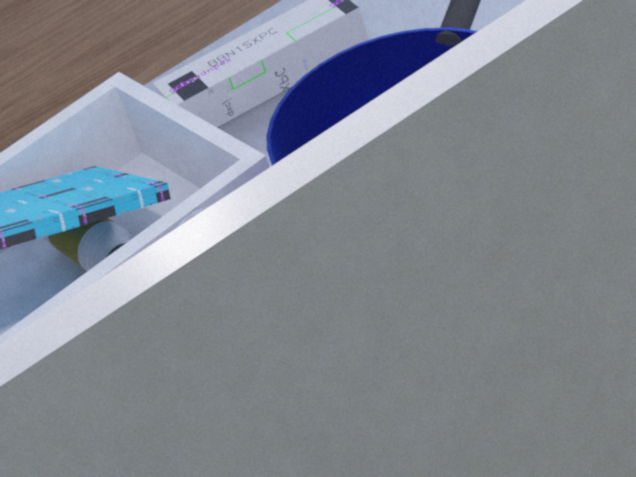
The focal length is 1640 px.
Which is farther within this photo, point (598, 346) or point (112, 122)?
point (112, 122)

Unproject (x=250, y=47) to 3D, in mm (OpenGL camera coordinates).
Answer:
(-58, 164, -1405)

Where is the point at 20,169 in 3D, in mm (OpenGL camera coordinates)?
(-240, 55, -1320)

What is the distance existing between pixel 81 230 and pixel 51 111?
1.73 m

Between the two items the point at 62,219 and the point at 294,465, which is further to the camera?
the point at 62,219

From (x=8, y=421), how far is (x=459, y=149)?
212 millimetres

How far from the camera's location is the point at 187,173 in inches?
52.77

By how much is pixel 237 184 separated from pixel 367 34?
28.7 centimetres

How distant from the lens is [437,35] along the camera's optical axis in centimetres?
122.7

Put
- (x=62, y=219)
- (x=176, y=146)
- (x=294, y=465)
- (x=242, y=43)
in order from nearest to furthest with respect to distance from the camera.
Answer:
(x=294, y=465), (x=62, y=219), (x=176, y=146), (x=242, y=43)

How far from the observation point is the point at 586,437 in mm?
812

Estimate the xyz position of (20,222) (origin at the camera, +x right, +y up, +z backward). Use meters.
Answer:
(-0.212, 0.011, -1.166)

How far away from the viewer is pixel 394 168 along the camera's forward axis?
65.2 centimetres

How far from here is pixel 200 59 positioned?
4.626 ft

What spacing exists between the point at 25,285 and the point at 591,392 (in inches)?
24.55

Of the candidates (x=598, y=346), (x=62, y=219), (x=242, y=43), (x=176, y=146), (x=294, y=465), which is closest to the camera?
(x=294, y=465)

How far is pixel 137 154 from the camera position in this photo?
54.78 inches

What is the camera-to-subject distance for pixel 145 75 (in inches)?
116.71

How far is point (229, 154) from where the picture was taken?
124.4cm

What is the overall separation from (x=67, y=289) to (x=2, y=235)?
0.06 m

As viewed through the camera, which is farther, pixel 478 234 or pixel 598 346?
pixel 598 346

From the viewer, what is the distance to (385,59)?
1.25m

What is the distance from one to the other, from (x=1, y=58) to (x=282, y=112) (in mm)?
2029
